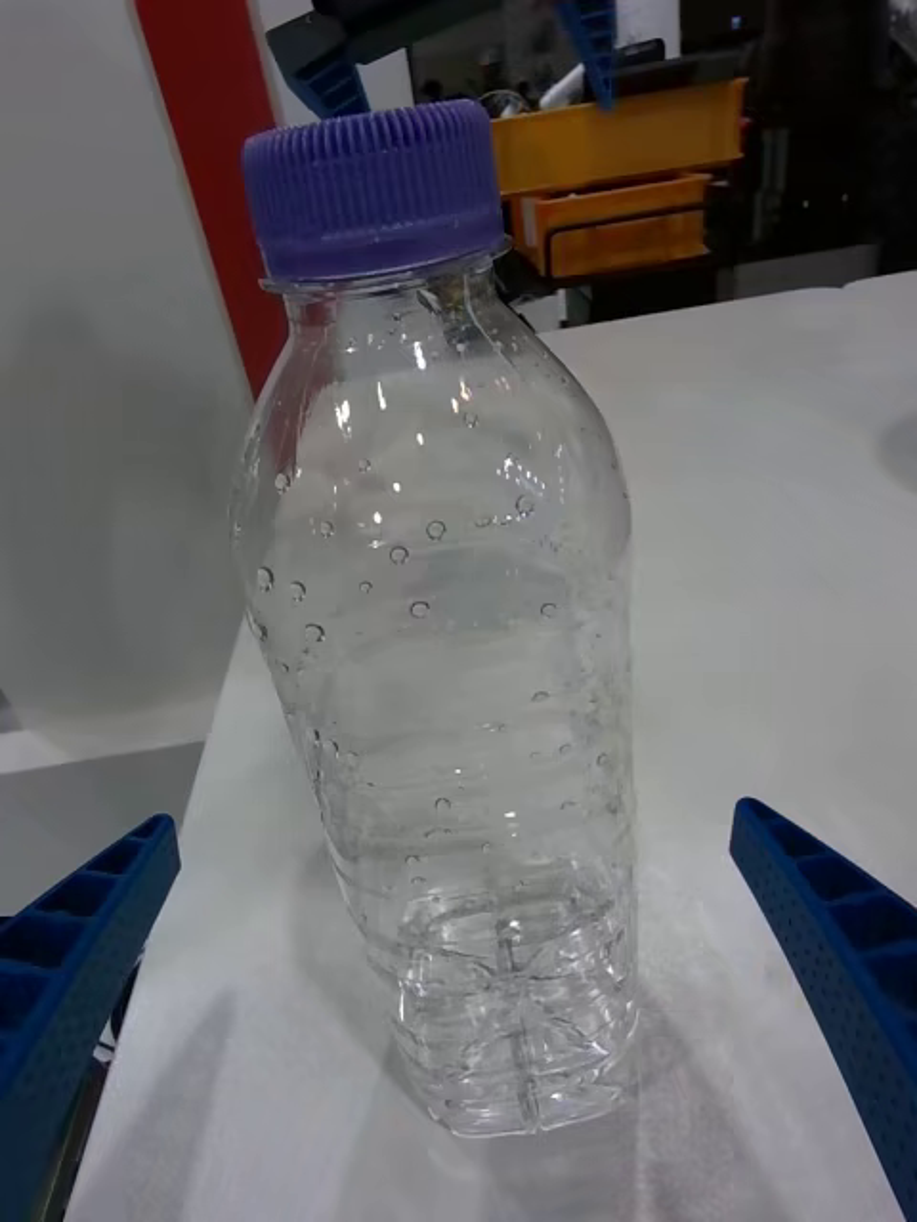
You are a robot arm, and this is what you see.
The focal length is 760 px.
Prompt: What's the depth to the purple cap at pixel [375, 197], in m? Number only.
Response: 0.082

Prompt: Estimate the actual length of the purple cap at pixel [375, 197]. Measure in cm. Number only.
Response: 2.9

